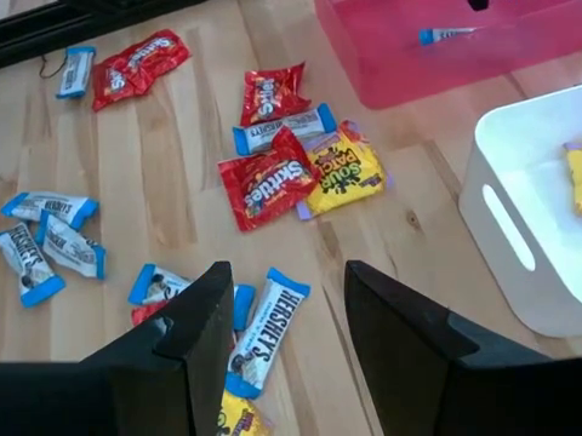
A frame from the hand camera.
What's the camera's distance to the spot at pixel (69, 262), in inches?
Approximately 12.4 in.

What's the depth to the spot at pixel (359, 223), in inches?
Estimated at 12.6 in.

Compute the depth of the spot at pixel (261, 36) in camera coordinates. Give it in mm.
It's roughly 440 mm from the lens.

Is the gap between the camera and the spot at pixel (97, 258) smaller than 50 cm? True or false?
True.

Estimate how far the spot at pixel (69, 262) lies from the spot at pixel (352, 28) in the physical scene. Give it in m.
Approximately 0.364 m.

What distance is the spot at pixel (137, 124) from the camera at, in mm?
400 mm from the camera.

